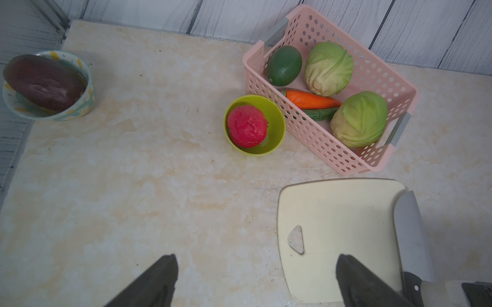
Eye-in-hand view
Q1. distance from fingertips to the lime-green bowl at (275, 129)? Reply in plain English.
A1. I'd put it at 25.7 cm.

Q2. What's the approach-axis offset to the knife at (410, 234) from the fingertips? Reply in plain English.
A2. 17.6 cm ahead.

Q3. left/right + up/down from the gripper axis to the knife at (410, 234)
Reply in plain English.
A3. Go 31.0 cm to the right and 18.2 cm down.

